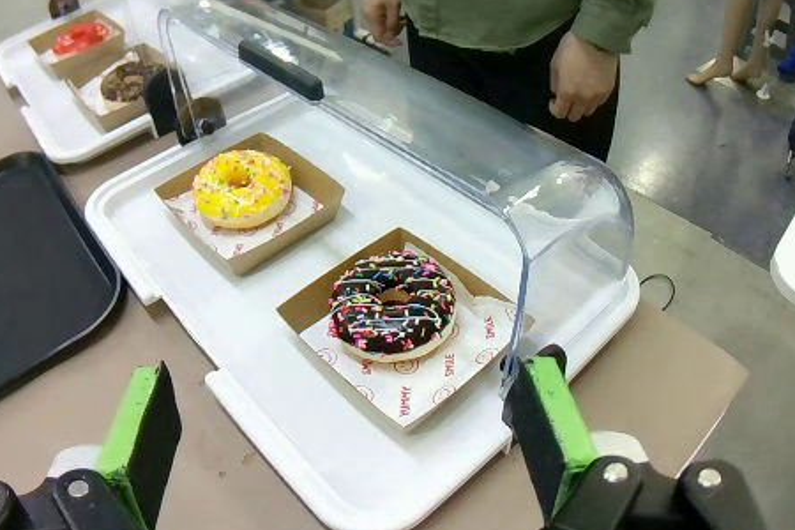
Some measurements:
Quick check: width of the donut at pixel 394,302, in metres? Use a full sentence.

For the donut at pixel 394,302, the width is 0.090 m.

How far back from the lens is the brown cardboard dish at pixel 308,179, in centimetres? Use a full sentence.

In this image, the depth of the brown cardboard dish at pixel 308,179 is roughly 60.4 cm.

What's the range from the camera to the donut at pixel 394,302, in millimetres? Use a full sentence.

Looking through the camera, the donut at pixel 394,302 is about 455 mm away.

